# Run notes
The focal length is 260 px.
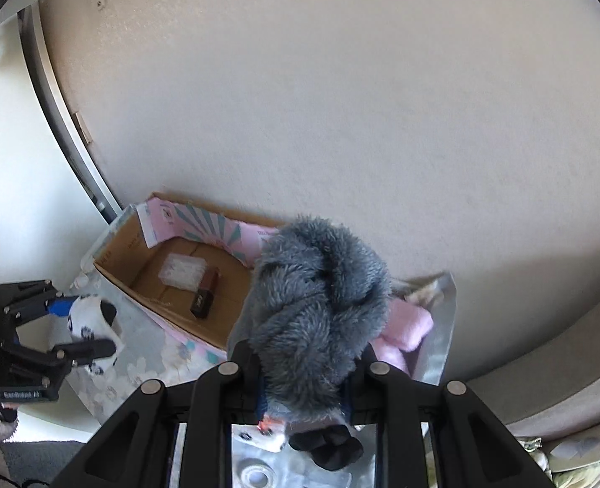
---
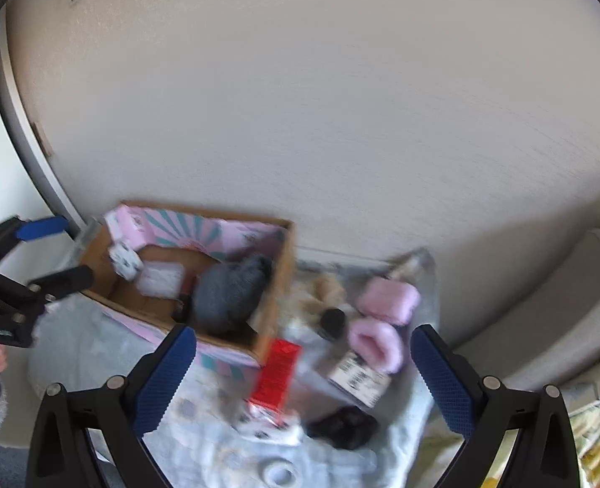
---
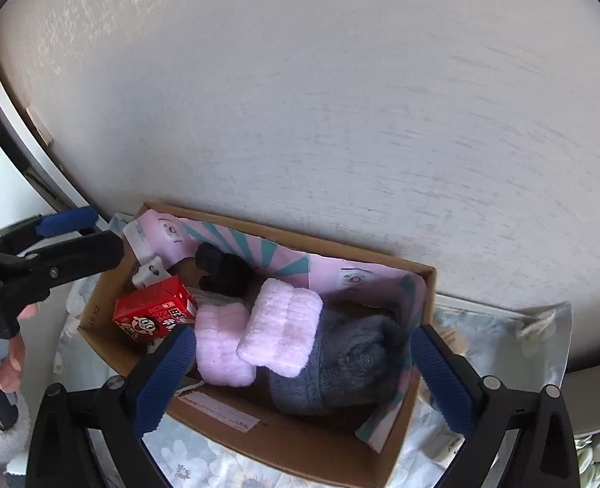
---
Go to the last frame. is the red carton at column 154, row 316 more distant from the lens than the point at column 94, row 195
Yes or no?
No.

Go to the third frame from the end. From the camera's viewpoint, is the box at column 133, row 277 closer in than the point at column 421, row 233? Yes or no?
No.

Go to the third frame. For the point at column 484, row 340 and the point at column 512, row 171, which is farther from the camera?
From the camera's viewpoint, the farther of the point at column 484, row 340 and the point at column 512, row 171 is the point at column 484, row 340.

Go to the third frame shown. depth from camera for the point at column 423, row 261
The image puts the point at column 423, row 261 at a depth of 8.4 inches.

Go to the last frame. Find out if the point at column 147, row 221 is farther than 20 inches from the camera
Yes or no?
No.

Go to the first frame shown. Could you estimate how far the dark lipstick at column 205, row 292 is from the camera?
The dark lipstick at column 205, row 292 sits 14.0 inches from the camera.

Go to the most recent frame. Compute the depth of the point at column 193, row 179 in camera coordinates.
The camera sees the point at column 193, row 179 at a depth of 8.8 inches.

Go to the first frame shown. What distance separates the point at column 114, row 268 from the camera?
The point at column 114, row 268 lies at roughly 13.7 inches from the camera.

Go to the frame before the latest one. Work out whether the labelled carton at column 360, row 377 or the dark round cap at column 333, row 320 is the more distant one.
Measured from the camera, the farther of the labelled carton at column 360, row 377 and the dark round cap at column 333, row 320 is the dark round cap.

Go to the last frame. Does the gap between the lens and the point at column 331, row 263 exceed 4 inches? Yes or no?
Yes.

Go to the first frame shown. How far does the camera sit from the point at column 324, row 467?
The point at column 324, row 467 appears at a camera distance of 7.5 inches.

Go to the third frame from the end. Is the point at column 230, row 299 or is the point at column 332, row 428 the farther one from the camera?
Of the point at column 230, row 299 and the point at column 332, row 428, the one sitting further away is the point at column 230, row 299.

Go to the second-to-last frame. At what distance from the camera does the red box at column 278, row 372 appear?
The camera sees the red box at column 278, row 372 at a depth of 9.6 inches.

